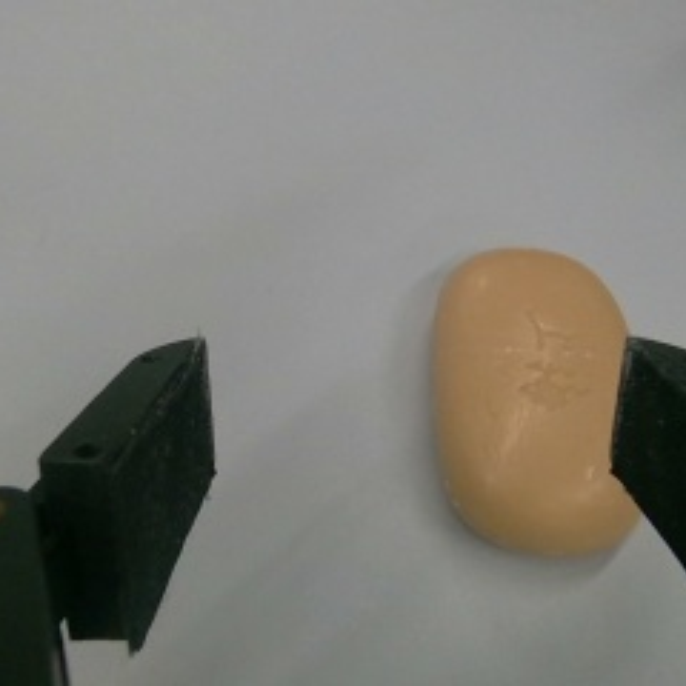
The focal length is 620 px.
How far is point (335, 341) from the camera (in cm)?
19.2
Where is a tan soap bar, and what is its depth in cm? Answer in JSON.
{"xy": [533, 327], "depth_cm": 16.6}
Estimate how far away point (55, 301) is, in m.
0.20
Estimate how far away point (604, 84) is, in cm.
26.4
